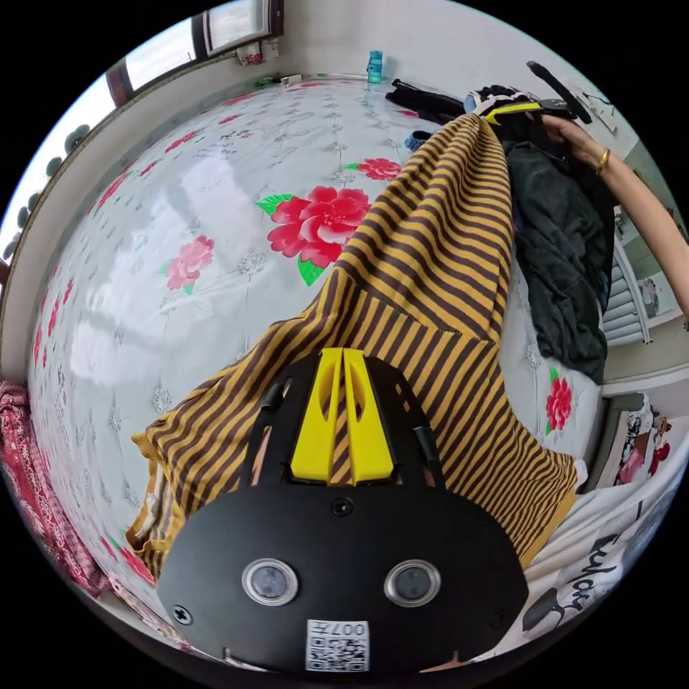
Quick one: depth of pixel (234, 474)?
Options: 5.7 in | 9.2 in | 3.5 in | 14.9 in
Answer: 5.7 in
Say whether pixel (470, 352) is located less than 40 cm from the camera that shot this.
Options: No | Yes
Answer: Yes
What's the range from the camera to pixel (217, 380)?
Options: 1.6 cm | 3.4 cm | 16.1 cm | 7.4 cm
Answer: 16.1 cm
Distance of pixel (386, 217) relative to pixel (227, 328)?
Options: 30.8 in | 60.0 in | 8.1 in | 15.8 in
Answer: 8.1 in
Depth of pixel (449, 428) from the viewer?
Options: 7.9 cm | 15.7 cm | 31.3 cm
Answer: 15.7 cm
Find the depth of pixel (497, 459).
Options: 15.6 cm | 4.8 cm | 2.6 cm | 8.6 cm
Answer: 15.6 cm
